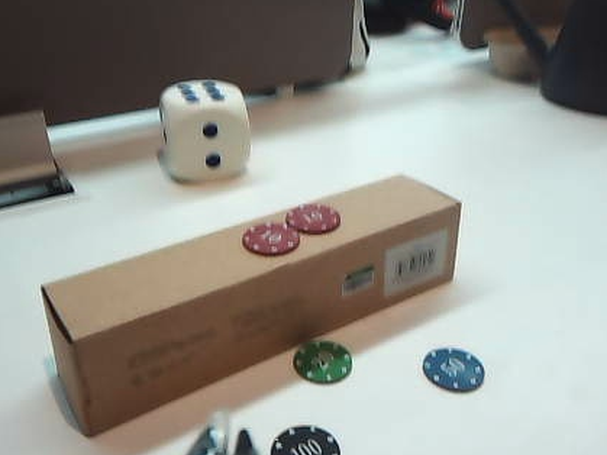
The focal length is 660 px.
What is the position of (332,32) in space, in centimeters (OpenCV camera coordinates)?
(3.9, -26.0, 86.4)

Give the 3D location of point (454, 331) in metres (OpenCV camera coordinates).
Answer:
(0.105, 0.072, 0.466)

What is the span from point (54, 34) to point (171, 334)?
1.441 ft

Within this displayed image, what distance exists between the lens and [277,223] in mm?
454

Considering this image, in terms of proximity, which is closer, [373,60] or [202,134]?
[202,134]

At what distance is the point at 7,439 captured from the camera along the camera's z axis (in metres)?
0.377

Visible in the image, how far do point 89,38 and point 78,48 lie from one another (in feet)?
0.051

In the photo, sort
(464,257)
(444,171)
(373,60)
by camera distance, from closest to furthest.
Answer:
1. (464,257)
2. (444,171)
3. (373,60)

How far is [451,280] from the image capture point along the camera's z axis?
51.8 centimetres

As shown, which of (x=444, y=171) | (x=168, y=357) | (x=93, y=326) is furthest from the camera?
(x=444, y=171)

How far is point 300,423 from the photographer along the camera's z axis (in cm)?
39.1

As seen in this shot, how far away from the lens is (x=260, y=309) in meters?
0.416

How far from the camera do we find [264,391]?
413mm

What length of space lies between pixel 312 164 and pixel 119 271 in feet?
1.091

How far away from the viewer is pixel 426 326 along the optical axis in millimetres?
469

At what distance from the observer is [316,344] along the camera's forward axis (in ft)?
1.472

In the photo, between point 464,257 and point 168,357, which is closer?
point 168,357

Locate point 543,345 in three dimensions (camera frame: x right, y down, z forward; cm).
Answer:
(16.2, 7.9, 45.5)

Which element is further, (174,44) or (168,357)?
(174,44)

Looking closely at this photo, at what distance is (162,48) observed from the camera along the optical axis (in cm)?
75.1

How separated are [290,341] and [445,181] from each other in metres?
0.299

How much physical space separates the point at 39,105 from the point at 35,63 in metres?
0.047

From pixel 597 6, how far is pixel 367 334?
1.892 feet
